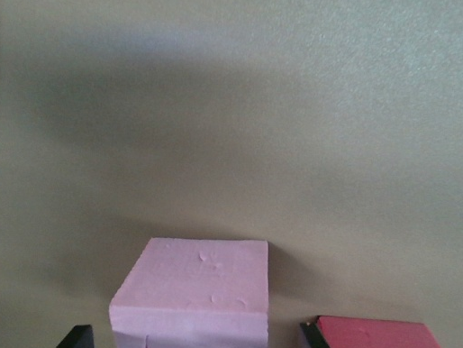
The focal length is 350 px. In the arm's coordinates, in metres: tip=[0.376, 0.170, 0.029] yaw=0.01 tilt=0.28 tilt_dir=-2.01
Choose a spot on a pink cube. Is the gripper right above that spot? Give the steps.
Pink cube: at (194, 322)
Where the gripper would land: (197, 328)
Offset right in the image ≈ 0.004 m
Offset up in the image ≈ 0.024 m
Image right, in the arm's axes = (cos(yaw), sin(yaw)) = (cos(0.01), sin(0.01)) = (1.000, 0.010)
Image up, in the arm's axes = (-sin(yaw), cos(yaw)) = (-0.010, 1.000)
Move = offset right × image right + offset up × image up = 0.004 × (1.000, 0.010) + 0.024 × (-0.010, 1.000) = (0.004, 0.024) m
New position = tip + move = (0.376, 0.170) + (0.004, 0.024) = (0.380, 0.194) m
Distance to move = √(0.004² + 0.024²) = 0.024 m
Lined up (within 0.02 m)? 0.024 ≥ 0.02, so no
